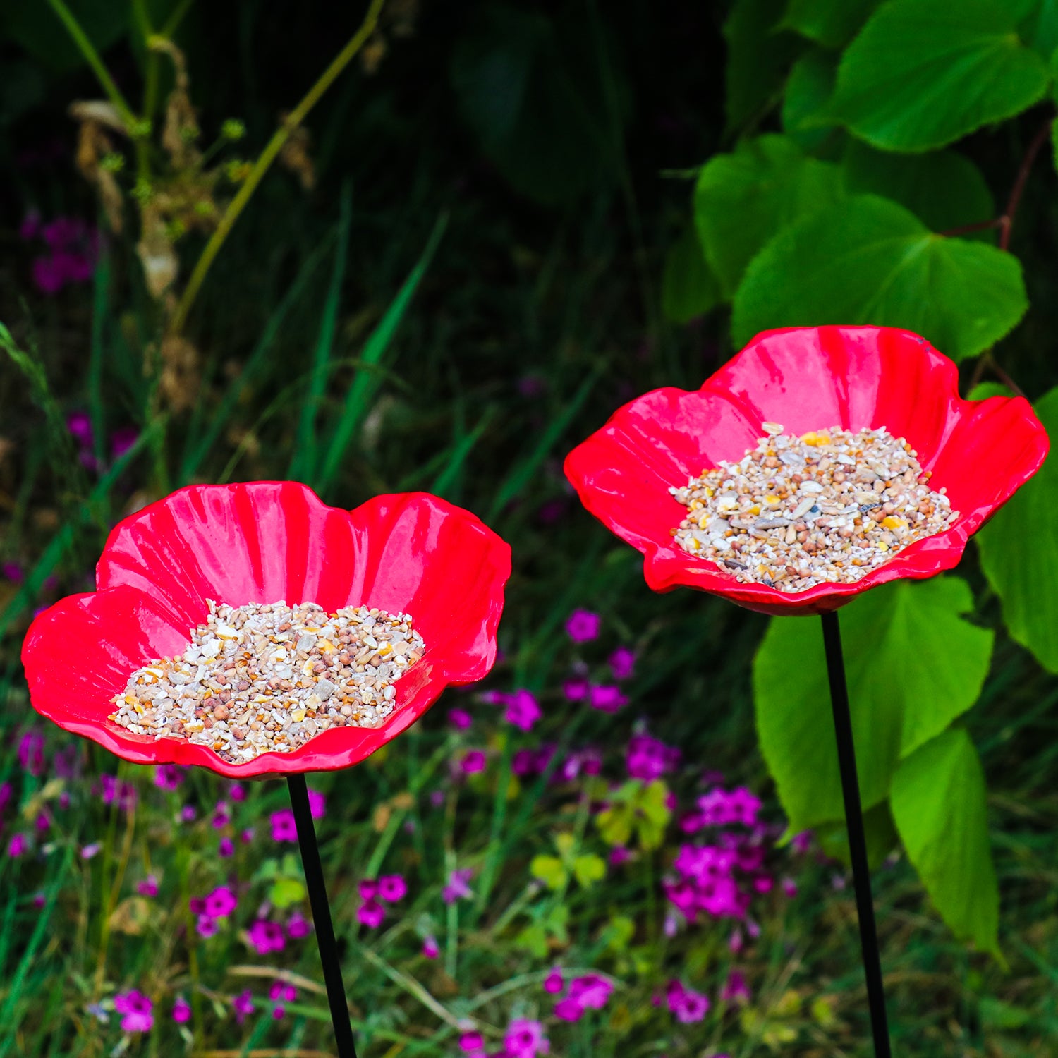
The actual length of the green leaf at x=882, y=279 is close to 11.0 cm.
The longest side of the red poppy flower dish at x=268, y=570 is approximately 17.0 cm.
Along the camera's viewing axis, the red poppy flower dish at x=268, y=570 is 74.3 cm out.
